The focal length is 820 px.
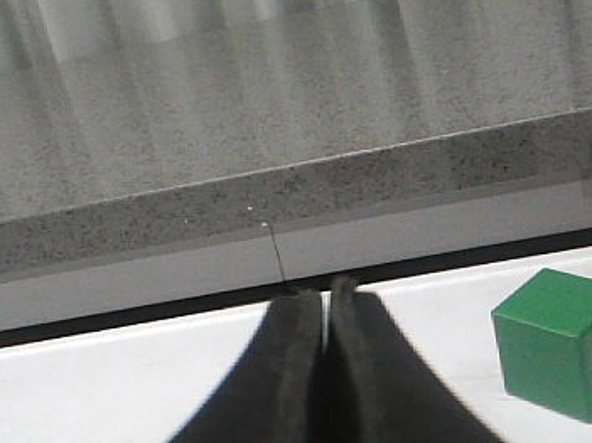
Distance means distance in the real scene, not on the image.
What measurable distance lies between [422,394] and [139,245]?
50.6cm

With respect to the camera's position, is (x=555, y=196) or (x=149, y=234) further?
(x=149, y=234)

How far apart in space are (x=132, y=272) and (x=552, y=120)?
30.6 cm

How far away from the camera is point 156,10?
1153 mm

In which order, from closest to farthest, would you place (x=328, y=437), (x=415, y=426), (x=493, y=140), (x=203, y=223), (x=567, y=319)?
(x=415, y=426) → (x=328, y=437) → (x=567, y=319) → (x=493, y=140) → (x=203, y=223)

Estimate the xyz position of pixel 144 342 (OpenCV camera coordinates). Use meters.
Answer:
(-0.104, 0.082, 0.579)

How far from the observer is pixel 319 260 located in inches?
23.09

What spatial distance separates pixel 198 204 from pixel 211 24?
69.1cm

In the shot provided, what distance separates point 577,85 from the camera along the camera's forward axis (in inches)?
21.89

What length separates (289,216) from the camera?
1.839 ft

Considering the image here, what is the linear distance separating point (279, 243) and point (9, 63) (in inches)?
32.08

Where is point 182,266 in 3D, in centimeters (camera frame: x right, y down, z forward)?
(-8.0, 3.2, 59.3)

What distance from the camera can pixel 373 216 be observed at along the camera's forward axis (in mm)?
559

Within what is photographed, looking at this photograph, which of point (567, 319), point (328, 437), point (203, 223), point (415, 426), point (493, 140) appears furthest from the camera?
point (203, 223)

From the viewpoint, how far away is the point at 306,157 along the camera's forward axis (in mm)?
550

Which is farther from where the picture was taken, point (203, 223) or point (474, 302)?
point (203, 223)

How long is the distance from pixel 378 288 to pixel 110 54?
74.2cm

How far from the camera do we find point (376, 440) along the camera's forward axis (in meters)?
0.080

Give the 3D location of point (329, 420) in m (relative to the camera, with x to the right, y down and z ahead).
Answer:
(0.004, 0.025, 0.108)

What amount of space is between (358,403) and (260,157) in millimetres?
489

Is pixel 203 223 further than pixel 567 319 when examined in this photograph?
Yes

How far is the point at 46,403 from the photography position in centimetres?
53.9

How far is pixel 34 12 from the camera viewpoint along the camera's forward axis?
3.913 ft
